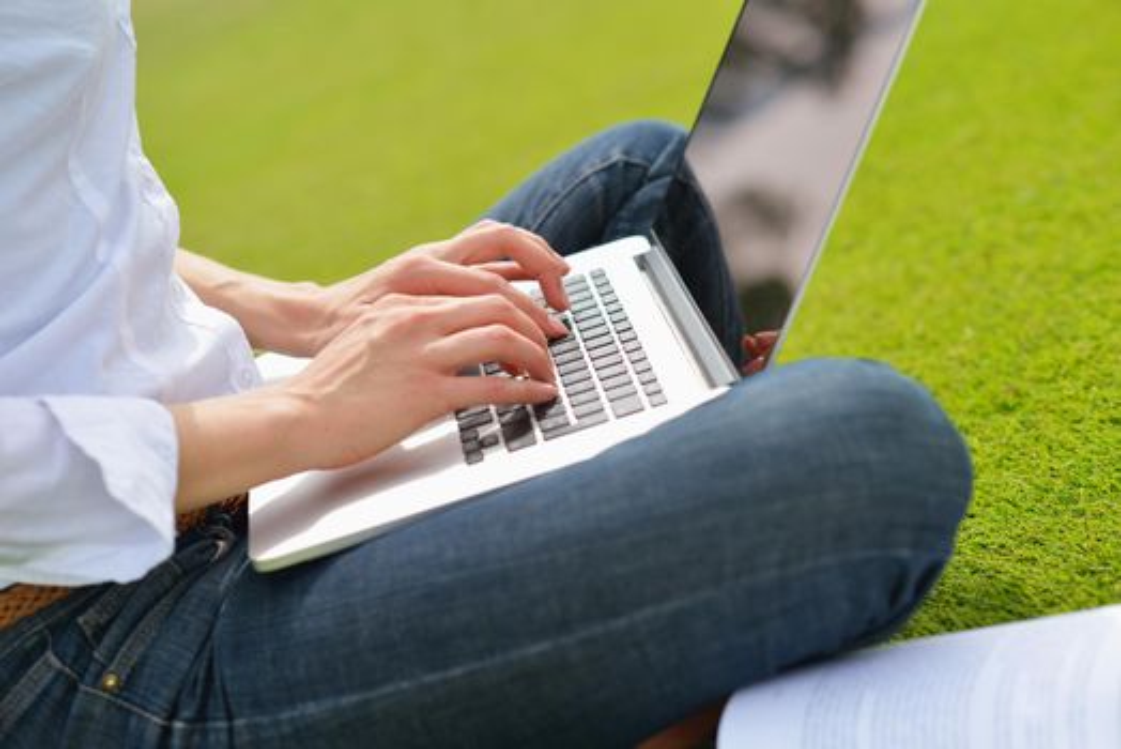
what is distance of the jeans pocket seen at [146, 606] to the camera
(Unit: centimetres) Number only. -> 112.2
